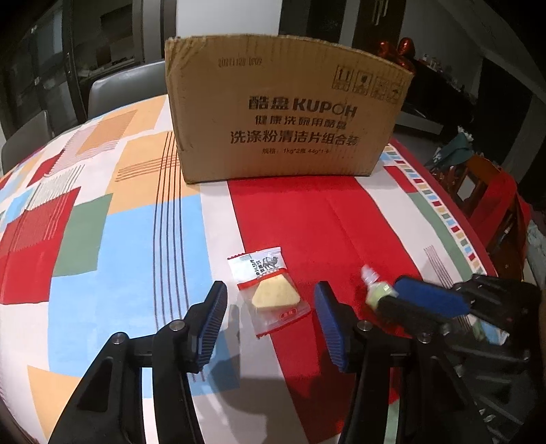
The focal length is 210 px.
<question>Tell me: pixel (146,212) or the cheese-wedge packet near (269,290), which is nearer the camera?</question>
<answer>When pixel (146,212) and the cheese-wedge packet near (269,290) are compared by distance to the camera, the closer is the cheese-wedge packet near (269,290).</answer>
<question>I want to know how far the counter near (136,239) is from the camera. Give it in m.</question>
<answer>The range from the camera to the counter near (136,239) is 0.168 m.</answer>
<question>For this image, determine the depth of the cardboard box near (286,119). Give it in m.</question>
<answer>Seen from the camera, the cardboard box near (286,119) lies at a depth of 0.170 m.</answer>
